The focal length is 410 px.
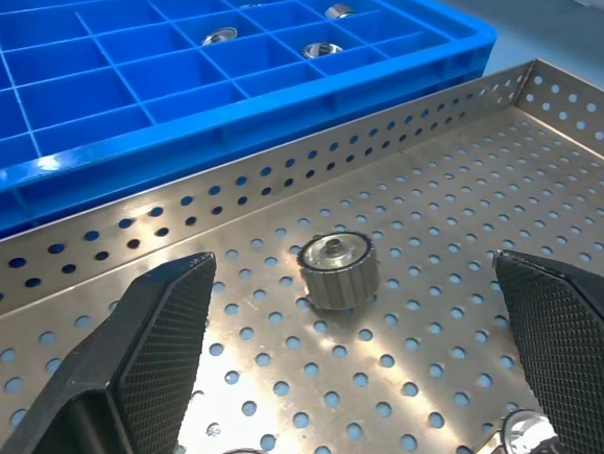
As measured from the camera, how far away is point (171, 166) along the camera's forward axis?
0.220 metres

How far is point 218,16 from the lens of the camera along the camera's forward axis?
34.3 centimetres

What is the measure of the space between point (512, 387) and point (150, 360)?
0.179 metres

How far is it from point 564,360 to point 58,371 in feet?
0.274

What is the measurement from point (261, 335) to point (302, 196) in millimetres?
100

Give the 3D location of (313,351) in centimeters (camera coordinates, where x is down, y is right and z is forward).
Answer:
(5.9, 0.5, 19.7)

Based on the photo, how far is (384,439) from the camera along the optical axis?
170 mm

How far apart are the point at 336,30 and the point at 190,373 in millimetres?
334

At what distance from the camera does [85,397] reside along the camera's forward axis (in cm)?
5.6

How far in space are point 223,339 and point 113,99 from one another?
7.54 inches

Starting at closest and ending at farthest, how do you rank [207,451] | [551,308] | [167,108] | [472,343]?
[551,308] → [207,451] → [472,343] → [167,108]

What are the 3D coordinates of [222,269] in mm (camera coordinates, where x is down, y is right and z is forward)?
(23, -43, 227)

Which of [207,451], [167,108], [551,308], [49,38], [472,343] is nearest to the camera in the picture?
[551,308]

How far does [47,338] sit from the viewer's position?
196 millimetres

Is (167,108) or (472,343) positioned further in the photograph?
(167,108)

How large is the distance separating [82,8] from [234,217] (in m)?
0.242

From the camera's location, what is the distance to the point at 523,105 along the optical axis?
351mm

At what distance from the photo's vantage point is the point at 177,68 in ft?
0.984

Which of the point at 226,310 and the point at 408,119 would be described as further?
the point at 408,119

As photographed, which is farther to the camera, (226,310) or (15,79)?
(15,79)

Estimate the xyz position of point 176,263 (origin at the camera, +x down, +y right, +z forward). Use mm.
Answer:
(8, -27, 89)

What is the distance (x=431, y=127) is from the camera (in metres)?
0.309

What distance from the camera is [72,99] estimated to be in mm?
272
